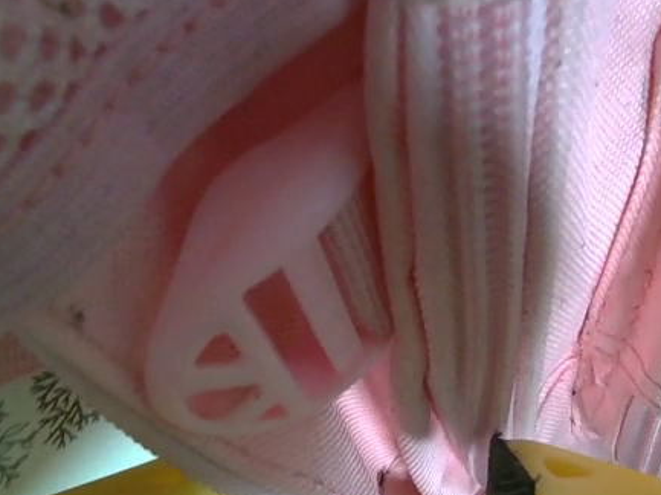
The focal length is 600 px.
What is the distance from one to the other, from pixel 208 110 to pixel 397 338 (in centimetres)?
3.9

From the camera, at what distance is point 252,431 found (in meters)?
0.075

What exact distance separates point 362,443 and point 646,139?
0.236 ft

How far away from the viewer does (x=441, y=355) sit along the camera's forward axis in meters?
0.081

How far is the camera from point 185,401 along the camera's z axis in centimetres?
6.9

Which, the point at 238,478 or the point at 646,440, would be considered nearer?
the point at 238,478

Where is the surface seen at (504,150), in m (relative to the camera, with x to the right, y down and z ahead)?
(0.019, -0.011, 0.065)

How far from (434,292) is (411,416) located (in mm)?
24

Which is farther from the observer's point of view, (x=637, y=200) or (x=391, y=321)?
(x=637, y=200)

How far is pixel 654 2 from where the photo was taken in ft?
0.294

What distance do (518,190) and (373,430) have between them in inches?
1.67

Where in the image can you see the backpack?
[596,158]

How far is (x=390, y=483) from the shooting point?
3.75 inches

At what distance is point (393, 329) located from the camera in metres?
0.081

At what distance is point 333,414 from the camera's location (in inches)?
3.20

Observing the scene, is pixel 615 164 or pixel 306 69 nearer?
pixel 306 69

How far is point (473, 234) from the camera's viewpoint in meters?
0.071

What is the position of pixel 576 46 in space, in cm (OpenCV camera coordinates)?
(2.6, -2.1, 6.2)
